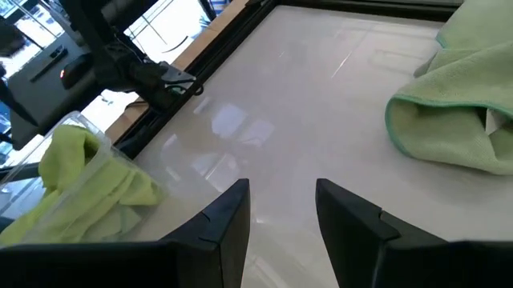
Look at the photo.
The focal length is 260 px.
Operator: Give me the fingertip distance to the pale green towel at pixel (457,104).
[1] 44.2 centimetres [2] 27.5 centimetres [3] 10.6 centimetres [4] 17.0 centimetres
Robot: 2
